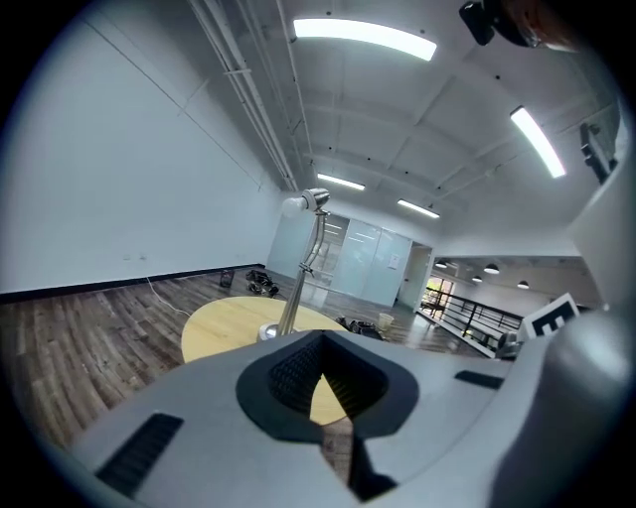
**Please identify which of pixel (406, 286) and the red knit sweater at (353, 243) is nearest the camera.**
not in the image

**From the camera's point of view, is pixel (213, 220) more than 400 centimetres away? Yes or no?**
no

**Can you see a lamp? Yes or no?**
yes

